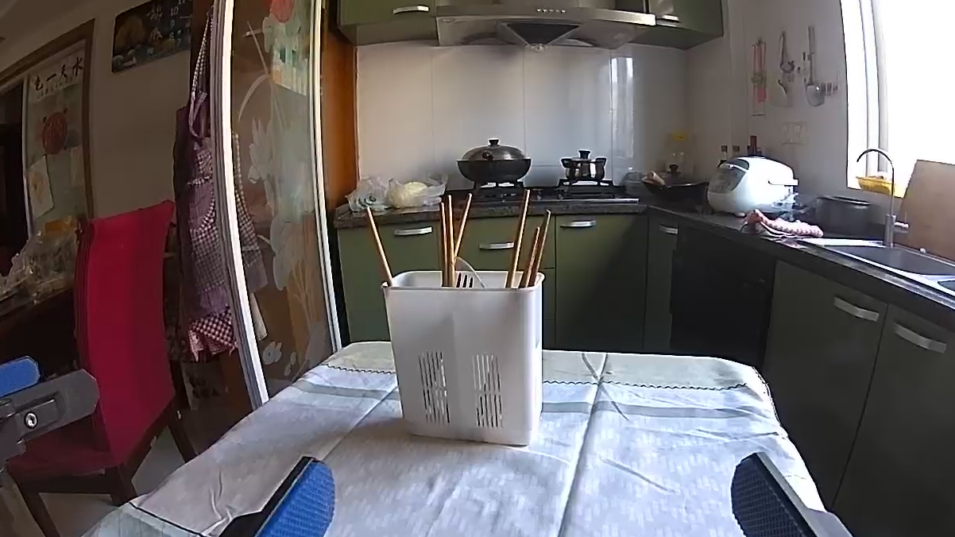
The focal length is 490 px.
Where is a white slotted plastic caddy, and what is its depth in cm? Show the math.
Position in the image: (464, 357)
Edges: (393, 359), (542, 359)
Apparent size = 542 - 393 = 149 px
Physical size: about 14.1 cm
Distance from the camera = focal length * physical size / apparent size = 490 * 14.1 / 149 = 46.4 cm
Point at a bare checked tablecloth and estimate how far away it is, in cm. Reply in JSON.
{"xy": [571, 519], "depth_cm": 36.0}
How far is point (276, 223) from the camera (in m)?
1.225
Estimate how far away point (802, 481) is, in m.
0.375
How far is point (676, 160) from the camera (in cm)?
232.4
